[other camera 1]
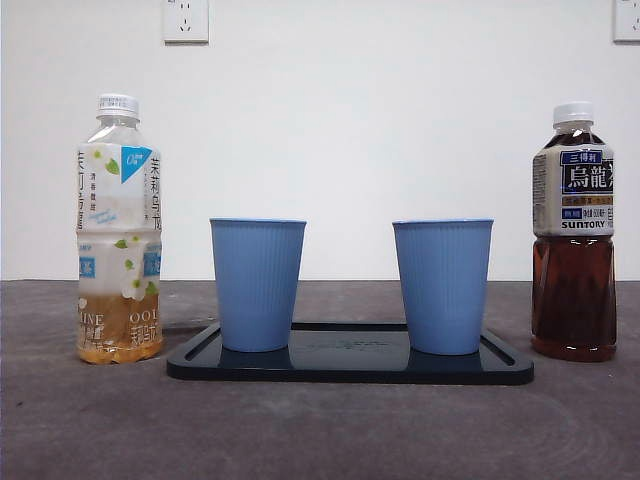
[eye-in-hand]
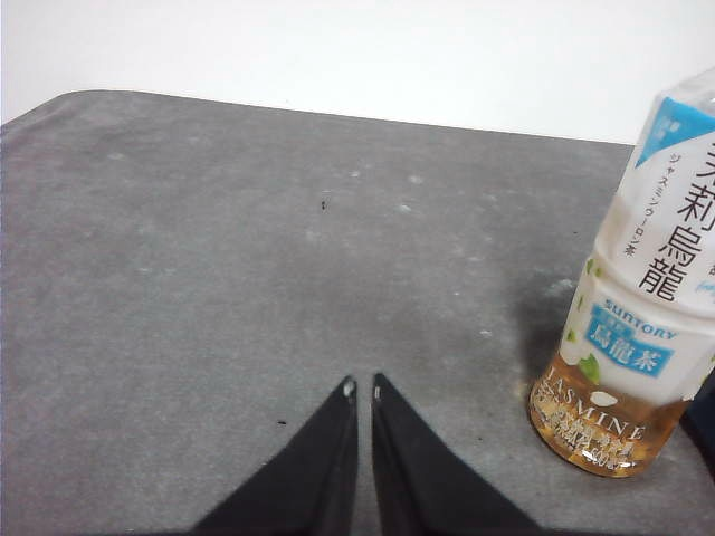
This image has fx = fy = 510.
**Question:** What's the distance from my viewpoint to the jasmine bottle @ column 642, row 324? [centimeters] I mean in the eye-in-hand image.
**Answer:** around 20.6cm

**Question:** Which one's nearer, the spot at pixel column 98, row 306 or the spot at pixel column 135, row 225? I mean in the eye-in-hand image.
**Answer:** the spot at pixel column 98, row 306

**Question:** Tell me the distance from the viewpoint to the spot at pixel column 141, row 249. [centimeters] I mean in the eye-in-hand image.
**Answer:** around 37.2cm

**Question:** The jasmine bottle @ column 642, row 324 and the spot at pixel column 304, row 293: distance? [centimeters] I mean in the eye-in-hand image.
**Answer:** around 21.1cm

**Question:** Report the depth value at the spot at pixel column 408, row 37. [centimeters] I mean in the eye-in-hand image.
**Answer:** around 63.4cm

